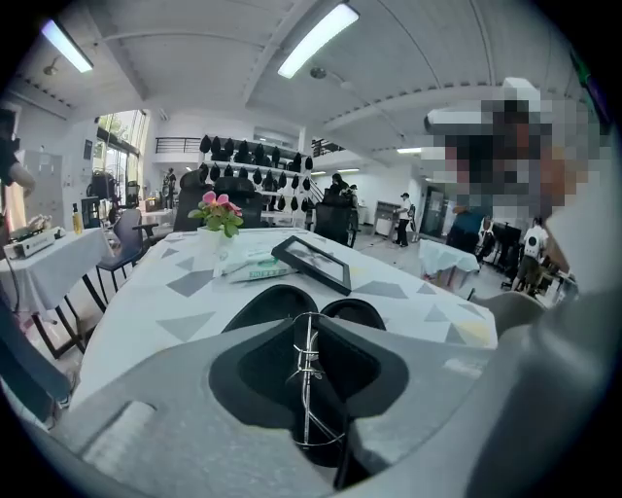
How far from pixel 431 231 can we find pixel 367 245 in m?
4.431

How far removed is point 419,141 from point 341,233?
11.260 ft

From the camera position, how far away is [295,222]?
10.877 feet

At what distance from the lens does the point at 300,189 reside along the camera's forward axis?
2.840 m

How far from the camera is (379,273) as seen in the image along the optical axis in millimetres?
339

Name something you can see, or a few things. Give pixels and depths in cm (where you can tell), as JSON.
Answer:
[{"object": "glasses", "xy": [306, 388]}, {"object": "case", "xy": [275, 301], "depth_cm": 17.7}]

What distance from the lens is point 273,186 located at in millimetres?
2542

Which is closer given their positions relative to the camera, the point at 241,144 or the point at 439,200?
the point at 241,144

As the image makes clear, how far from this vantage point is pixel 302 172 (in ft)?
9.059

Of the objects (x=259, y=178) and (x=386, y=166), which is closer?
(x=259, y=178)

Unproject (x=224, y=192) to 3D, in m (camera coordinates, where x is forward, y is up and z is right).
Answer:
(1.061, 0.443, -0.683)

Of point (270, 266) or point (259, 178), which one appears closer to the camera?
point (270, 266)

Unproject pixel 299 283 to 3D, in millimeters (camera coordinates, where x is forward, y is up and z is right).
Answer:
(269, -69, -15)

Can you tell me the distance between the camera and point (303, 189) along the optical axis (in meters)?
2.850

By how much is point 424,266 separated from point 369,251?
208.9cm

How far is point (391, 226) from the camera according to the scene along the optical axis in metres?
4.865

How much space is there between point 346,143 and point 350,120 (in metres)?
1.214

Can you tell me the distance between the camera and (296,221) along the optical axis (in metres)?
3.294
